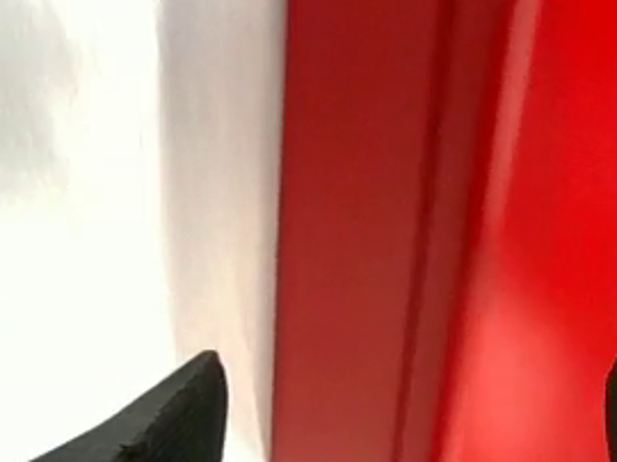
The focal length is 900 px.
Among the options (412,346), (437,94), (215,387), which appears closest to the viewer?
(215,387)

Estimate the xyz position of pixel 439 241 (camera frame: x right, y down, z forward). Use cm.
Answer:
(2.5, 0.2, 16.9)

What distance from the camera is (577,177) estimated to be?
0.169 m

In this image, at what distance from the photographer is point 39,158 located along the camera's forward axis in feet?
0.597

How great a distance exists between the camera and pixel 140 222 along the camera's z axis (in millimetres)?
199

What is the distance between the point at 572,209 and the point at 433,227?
0.029 m

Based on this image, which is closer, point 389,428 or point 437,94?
point 437,94

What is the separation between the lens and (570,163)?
0.166 meters

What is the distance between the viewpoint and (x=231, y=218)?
0.212m

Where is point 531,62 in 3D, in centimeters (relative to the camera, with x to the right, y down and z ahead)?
(3.8, -2.9, 15.0)

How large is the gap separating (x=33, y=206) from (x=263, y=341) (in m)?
0.072

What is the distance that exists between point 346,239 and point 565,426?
6.9 cm

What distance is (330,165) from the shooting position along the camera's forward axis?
0.194 m

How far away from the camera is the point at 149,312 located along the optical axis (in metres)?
0.210

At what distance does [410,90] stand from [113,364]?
9.5 centimetres

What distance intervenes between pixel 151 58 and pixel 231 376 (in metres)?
0.085

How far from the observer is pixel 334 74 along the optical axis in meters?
0.185

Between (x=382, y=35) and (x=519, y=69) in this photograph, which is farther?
(x=382, y=35)

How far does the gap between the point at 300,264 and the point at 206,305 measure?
0.025 m

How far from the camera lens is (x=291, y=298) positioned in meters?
0.221

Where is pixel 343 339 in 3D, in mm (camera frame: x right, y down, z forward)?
(8, 25, 204)

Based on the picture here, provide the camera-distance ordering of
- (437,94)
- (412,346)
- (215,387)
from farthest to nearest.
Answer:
(412,346), (437,94), (215,387)
